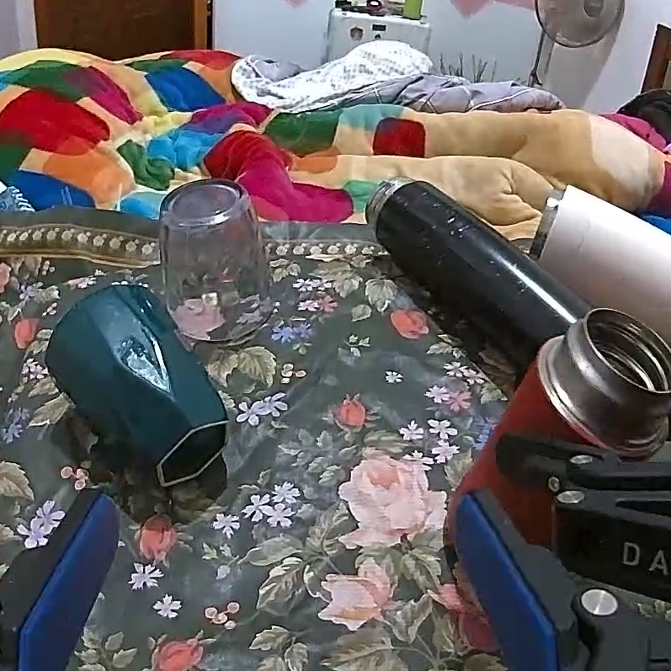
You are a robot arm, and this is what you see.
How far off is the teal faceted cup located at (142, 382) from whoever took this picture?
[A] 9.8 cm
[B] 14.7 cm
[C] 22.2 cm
C
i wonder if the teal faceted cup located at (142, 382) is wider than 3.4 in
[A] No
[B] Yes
A
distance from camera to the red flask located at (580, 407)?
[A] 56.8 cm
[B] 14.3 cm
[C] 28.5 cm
B
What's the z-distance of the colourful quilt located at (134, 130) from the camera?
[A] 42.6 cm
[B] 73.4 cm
B
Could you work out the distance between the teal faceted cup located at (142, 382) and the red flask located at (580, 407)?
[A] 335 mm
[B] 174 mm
B
